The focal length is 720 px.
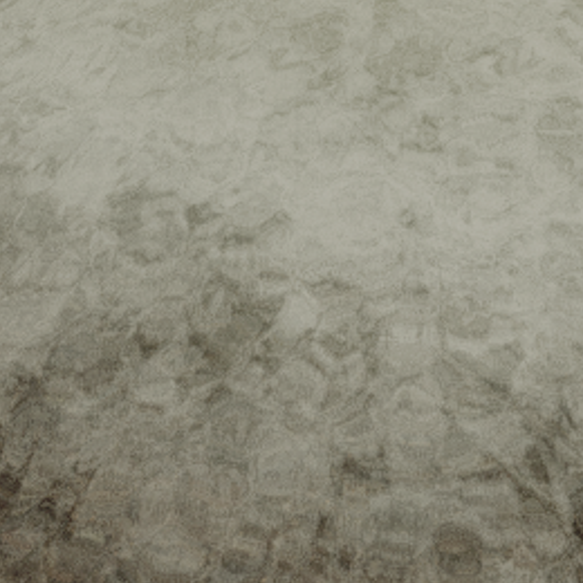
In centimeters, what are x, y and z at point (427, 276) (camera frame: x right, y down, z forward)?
(68, -8, 417)

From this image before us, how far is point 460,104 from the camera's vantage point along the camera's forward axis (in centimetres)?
528

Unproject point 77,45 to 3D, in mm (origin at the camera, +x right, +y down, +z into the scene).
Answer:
(-2017, -2296, 6418)

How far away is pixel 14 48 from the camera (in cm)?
651

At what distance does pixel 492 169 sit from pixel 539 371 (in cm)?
155

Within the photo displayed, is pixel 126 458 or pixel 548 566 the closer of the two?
pixel 548 566

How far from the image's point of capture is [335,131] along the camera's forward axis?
518 centimetres

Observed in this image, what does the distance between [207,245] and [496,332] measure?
1.69m

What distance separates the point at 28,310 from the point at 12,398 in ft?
2.15

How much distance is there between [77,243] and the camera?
14.8ft

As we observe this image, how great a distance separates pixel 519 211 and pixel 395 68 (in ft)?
5.82

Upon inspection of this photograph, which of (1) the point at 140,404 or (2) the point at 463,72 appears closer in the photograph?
(1) the point at 140,404

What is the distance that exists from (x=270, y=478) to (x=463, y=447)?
0.86 m

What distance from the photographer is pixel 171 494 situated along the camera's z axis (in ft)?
10.7

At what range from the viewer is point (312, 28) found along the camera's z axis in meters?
6.21

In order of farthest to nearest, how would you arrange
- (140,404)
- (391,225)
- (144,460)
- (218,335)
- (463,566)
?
(391,225) → (218,335) → (140,404) → (144,460) → (463,566)

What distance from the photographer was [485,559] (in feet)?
10.1

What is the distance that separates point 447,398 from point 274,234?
1462 mm

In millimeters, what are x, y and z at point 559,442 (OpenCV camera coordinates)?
(1101, 655, 3442)

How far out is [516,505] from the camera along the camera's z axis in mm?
3238

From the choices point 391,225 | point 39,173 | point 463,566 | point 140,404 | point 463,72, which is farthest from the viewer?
point 463,72

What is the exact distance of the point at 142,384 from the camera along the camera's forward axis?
3.72m

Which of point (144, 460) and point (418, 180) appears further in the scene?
point (418, 180)
